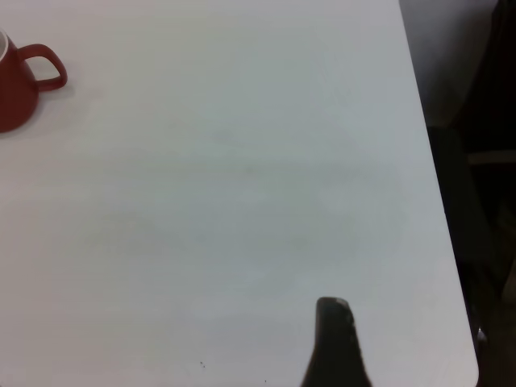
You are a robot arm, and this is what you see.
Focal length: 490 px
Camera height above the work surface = 45.3 cm
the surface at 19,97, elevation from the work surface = 3.5 cm
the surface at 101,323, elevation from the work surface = 0.0 cm
